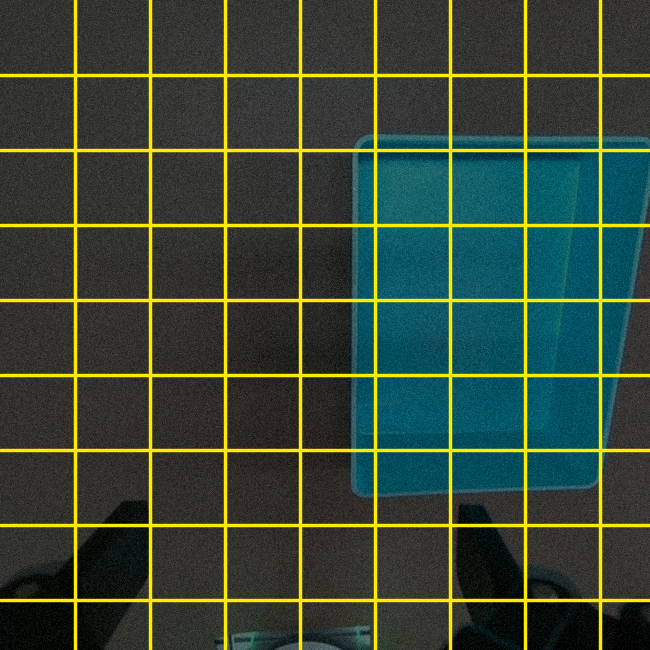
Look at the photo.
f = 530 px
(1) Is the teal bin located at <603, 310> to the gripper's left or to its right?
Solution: Right.
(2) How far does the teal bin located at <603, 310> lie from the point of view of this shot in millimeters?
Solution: Approx. 479 mm.
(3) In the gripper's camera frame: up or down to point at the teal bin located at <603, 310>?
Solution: Up.
